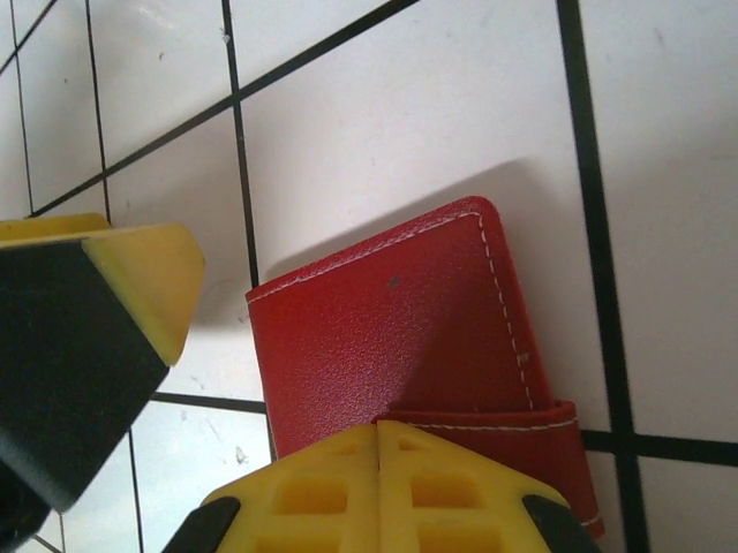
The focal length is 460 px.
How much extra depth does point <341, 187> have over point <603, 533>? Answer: 3.7 cm farther.
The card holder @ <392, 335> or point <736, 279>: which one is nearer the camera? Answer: I'd say point <736, 279>.
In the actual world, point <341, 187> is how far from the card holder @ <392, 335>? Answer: 4.5 cm
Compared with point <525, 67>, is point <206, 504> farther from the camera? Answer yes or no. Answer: no
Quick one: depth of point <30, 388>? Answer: I'd say 8.8 cm.
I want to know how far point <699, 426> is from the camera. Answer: 7.6 cm.
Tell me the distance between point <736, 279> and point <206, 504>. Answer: I'd say 8.7 cm.
